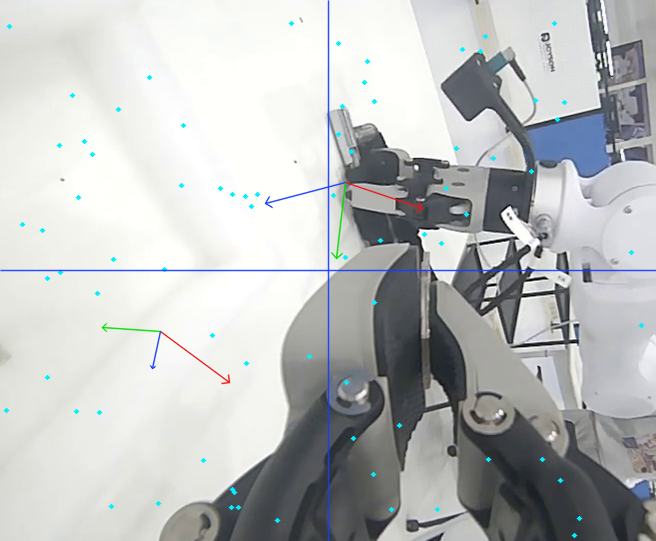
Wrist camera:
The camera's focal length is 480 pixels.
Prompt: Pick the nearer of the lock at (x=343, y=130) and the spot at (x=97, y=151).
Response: The spot at (x=97, y=151) is closest.

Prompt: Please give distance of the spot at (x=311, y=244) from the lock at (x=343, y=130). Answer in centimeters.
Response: Somewhere around 13 centimeters.

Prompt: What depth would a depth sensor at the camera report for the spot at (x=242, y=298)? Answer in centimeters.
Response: 32 centimeters, roughly.

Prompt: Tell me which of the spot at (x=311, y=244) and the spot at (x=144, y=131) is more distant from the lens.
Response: That would be the spot at (x=311, y=244).

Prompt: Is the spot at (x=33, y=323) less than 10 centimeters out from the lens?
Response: no

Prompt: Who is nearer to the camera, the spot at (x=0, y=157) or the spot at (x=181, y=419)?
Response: The spot at (x=0, y=157) is closer to the camera.

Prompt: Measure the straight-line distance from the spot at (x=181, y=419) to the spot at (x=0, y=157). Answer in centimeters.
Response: approx 15 centimeters

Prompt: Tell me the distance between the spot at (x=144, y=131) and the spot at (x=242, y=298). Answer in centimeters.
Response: I'd say 11 centimeters.

